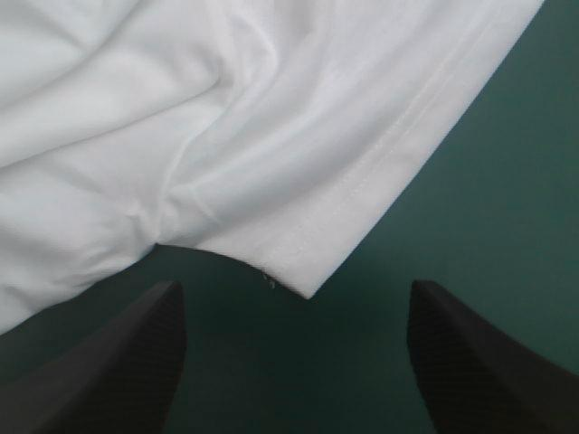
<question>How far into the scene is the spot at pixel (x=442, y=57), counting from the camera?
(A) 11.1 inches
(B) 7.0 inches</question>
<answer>B</answer>
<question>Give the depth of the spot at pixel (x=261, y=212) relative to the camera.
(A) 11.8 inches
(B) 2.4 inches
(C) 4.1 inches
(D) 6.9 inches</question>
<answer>D</answer>
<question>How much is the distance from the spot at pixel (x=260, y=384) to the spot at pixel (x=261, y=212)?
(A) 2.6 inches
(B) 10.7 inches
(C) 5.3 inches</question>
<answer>A</answer>
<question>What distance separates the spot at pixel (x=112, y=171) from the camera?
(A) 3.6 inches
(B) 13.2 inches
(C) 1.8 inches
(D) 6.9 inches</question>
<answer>D</answer>
